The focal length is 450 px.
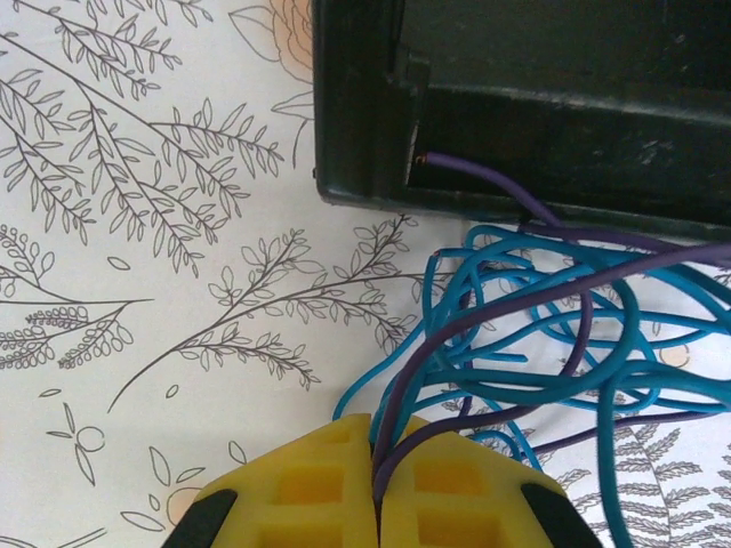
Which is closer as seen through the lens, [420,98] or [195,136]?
[420,98]

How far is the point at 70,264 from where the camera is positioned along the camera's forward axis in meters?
0.108

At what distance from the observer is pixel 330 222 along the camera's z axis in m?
0.108

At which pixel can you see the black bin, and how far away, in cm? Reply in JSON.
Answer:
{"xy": [354, 114], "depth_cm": 6.4}

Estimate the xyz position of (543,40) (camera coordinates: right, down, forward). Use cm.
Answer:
(4.1, -5.5, 10.3)

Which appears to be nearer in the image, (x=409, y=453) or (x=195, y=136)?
(x=409, y=453)

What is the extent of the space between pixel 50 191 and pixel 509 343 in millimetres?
117

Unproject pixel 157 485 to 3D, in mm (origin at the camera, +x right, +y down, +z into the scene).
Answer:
(-53, 52, 109)

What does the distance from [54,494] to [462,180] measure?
0.401ft

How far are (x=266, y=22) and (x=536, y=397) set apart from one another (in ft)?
0.333

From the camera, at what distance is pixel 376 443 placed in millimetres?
73

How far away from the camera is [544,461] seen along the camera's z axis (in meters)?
0.110

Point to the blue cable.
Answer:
(432,299)

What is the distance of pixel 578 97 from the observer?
6.4cm

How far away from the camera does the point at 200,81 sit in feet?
0.349

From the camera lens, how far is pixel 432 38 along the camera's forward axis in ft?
0.335

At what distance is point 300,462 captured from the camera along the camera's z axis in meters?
0.072

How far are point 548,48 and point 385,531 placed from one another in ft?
0.346
